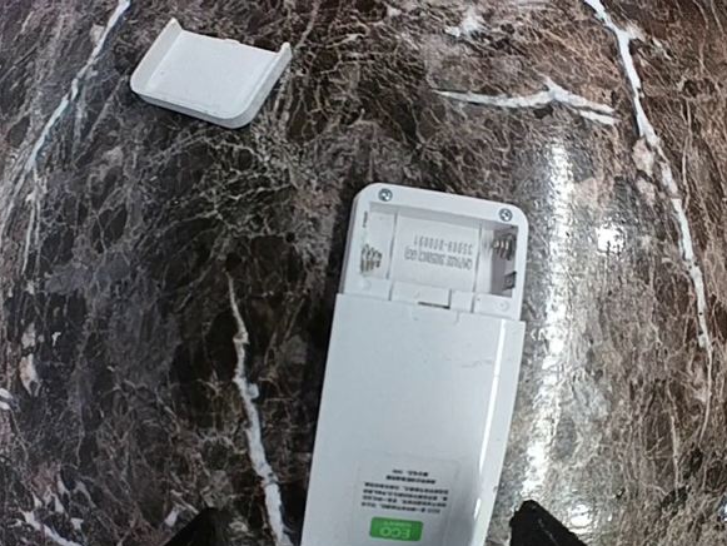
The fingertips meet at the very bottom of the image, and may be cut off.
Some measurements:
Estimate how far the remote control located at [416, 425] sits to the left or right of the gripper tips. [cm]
right by 1.2
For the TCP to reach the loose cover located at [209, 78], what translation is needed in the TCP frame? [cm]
left by 6.0; up by 10.7; forward by 9.9
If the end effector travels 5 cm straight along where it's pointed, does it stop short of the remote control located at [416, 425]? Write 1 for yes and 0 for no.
0
